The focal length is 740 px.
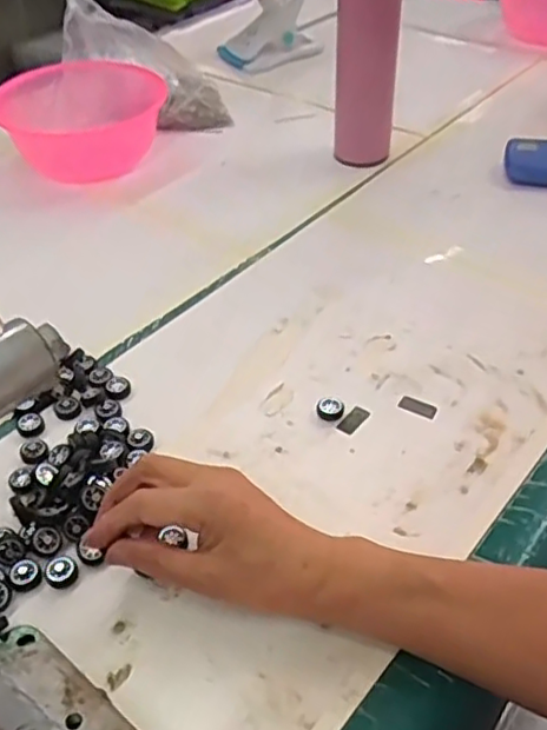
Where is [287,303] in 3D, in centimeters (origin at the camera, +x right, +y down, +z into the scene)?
(1.2, -5.3, 64.1)

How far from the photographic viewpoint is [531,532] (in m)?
0.474

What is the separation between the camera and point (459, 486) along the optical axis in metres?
0.504

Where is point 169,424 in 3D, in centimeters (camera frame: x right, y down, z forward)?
(-7.7, 4.4, 54.1)

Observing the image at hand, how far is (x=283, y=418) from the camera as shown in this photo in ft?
1.798

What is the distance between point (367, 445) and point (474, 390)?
0.103 m

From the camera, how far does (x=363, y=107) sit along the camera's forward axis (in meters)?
0.807

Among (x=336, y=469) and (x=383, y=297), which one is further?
(x=383, y=297)

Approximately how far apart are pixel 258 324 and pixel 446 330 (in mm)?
155

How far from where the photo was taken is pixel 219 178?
832mm

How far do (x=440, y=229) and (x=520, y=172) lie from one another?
12.1 centimetres

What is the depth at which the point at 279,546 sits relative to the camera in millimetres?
399

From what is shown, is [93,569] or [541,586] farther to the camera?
[93,569]

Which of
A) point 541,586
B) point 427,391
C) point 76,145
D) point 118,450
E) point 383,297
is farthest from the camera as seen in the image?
point 76,145

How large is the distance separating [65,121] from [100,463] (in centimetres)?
60.7

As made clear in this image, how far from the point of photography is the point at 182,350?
0.591 metres

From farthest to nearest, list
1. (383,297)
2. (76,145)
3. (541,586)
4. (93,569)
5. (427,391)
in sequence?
(76,145) → (383,297) → (427,391) → (93,569) → (541,586)

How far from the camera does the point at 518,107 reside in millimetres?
962

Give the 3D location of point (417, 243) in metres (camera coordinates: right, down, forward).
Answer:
(0.143, -0.120, 0.745)

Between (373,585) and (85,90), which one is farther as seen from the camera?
(85,90)

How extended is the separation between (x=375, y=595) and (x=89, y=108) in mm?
766

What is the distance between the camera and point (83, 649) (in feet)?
1.361

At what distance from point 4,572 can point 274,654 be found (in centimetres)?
17.4
